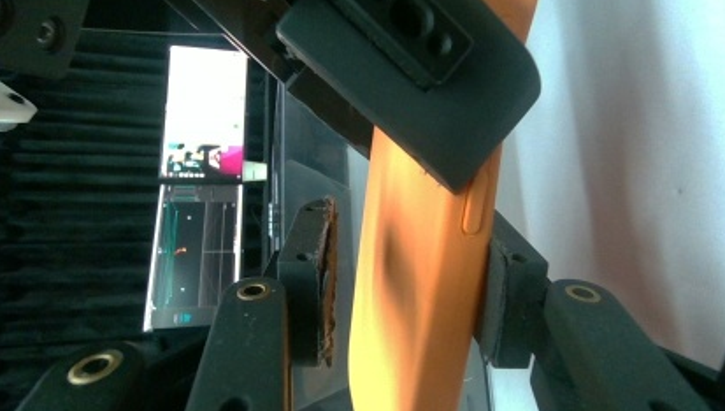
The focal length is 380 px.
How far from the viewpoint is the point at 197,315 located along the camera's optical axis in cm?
156.1

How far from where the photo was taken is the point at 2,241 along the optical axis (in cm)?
170.7

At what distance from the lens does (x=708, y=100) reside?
0.323 ft

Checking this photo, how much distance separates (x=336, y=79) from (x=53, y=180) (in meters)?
2.243

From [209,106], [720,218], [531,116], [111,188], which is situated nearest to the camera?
[720,218]

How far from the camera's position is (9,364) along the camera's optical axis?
1.646 m

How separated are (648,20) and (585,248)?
2.92 inches

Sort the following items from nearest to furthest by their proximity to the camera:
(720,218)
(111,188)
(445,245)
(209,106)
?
(445,245), (720,218), (209,106), (111,188)

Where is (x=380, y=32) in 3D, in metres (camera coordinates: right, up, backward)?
(0.002, 0.021, -0.046)

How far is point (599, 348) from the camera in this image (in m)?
0.063

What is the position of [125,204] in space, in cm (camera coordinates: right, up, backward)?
(-112.8, 0.4, -180.1)

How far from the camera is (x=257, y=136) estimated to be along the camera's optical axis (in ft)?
5.561

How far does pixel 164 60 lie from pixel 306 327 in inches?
86.58

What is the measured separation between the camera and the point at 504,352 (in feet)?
0.279

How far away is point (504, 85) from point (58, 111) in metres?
2.330

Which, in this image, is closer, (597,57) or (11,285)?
(597,57)

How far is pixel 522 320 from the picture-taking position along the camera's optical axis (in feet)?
0.272

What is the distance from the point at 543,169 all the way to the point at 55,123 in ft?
7.470

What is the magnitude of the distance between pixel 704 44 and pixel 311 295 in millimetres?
121

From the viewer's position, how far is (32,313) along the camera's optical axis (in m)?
1.682

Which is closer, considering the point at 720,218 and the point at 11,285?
the point at 720,218

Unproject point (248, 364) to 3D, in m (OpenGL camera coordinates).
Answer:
(-0.020, -0.028, -0.066)

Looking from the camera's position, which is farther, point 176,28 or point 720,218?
point 176,28
